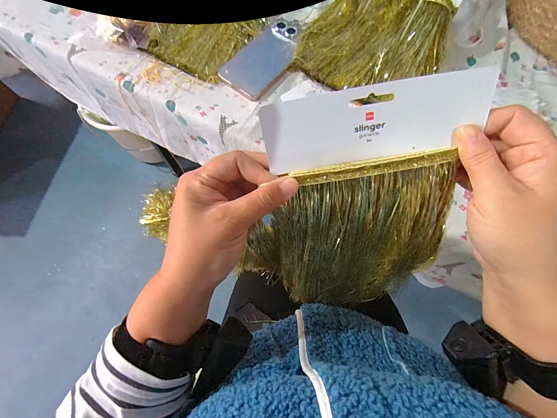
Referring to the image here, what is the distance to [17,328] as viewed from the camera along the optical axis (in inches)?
39.07

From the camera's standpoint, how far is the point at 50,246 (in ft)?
3.54

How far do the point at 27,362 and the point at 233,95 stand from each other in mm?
1274

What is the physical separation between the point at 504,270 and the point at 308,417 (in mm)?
164

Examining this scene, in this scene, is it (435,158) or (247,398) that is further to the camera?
(435,158)

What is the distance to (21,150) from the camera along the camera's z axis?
142.5 centimetres

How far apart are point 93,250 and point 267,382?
3.936 feet

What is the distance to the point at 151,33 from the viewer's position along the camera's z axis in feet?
1.35

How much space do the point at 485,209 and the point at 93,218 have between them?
132.0cm

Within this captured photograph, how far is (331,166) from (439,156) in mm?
83

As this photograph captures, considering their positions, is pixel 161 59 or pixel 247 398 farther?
pixel 161 59

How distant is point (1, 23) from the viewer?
455 millimetres

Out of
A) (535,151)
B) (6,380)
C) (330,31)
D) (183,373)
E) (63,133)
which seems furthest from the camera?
(63,133)

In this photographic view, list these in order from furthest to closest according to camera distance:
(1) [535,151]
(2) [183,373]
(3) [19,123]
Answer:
(3) [19,123]
(2) [183,373]
(1) [535,151]

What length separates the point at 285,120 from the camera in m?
0.20

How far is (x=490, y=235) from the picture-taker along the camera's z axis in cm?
18.6

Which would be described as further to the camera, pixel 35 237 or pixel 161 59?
pixel 35 237

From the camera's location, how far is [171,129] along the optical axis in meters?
0.47

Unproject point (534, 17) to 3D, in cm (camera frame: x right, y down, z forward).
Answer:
(40.5, -30.3, 43.5)

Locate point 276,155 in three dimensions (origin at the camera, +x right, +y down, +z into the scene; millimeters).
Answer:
(-1, -42, 213)

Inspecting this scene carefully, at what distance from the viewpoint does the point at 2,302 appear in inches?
39.97

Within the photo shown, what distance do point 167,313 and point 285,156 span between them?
15.0 centimetres

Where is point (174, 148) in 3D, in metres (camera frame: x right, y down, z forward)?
(-0.199, -0.116, 0.524)
